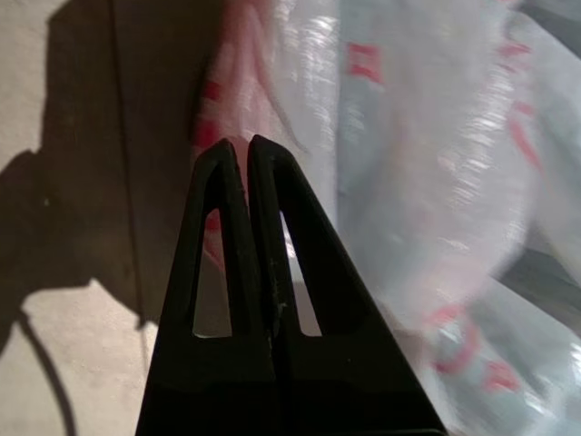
**the depth at the spot at column 62, row 64? No need to be exact.**
39 cm

**Check: the spot at column 178, row 180 nearer than 70 cm to camera?**
Yes

**What is the distance between the camera and the spot at column 41, row 283? No need to be exact.**
39 cm

**The spot at column 108, row 146 — depth? No need to be exact.**
40 cm

